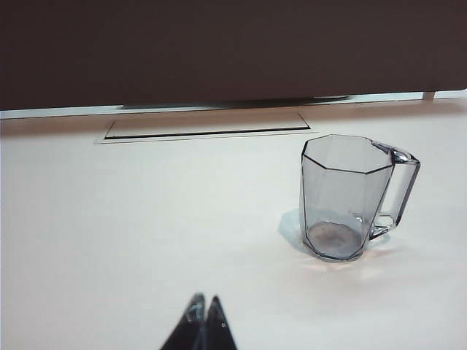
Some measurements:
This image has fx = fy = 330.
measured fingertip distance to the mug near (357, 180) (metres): 0.21
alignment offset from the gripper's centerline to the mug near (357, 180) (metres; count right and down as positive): (0.10, 0.05)
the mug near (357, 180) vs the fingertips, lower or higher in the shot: higher
